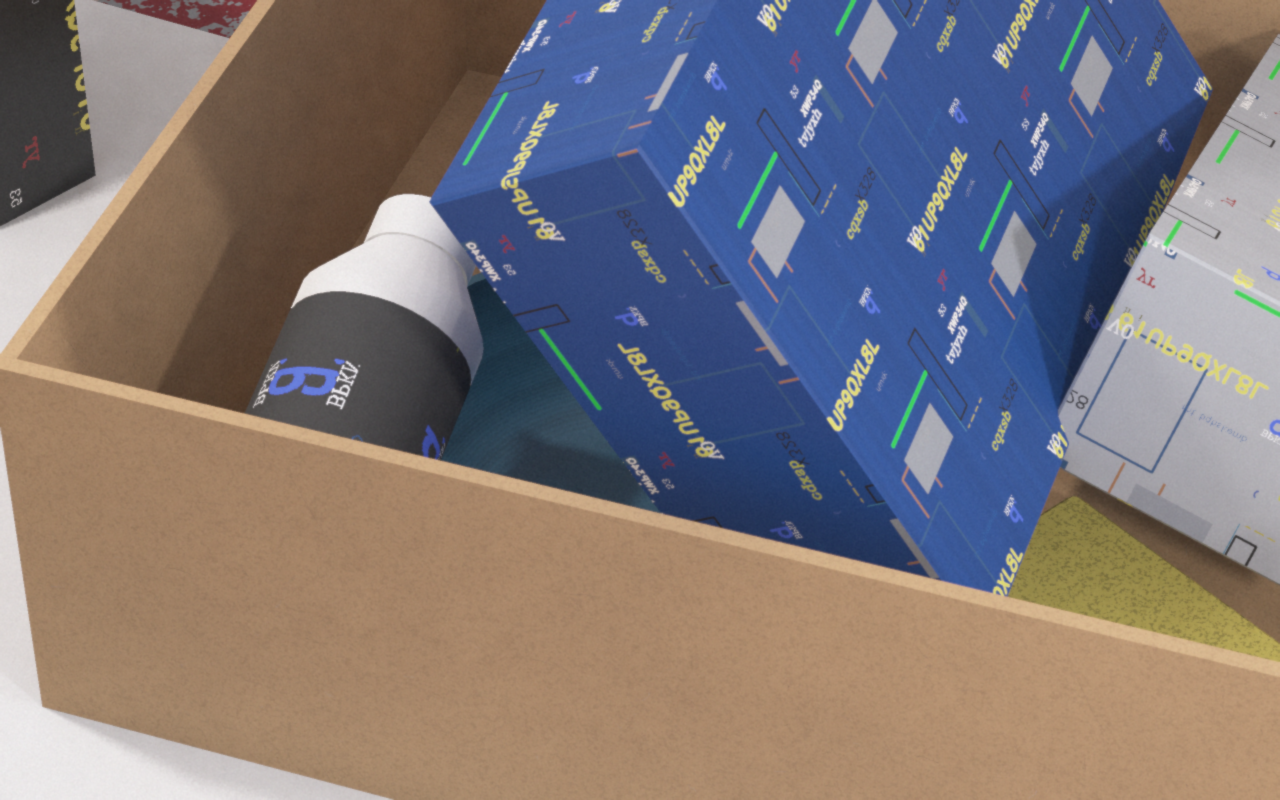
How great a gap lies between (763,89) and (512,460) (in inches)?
8.71

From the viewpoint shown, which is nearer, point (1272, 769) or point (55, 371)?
point (1272, 769)

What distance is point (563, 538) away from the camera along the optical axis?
3.209 feet

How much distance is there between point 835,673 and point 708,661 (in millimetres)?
33

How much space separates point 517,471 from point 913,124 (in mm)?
195

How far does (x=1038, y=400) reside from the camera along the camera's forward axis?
40.46 inches

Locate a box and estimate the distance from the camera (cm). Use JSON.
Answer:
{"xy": [829, 248], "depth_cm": 96.7}

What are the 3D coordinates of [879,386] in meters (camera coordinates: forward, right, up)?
(0.973, 0.057, 0.003)

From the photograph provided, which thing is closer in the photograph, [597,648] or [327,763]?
[597,648]

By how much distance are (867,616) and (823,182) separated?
103mm

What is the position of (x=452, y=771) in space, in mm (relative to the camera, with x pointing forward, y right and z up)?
(1047, -48, -95)

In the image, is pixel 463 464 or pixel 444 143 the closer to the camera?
pixel 463 464

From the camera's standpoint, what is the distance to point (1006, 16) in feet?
3.440

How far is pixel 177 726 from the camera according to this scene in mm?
1075

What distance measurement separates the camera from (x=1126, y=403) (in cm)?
102.7

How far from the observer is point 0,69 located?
47.54 inches

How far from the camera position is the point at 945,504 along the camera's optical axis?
98.6 cm

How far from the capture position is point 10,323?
3.961ft
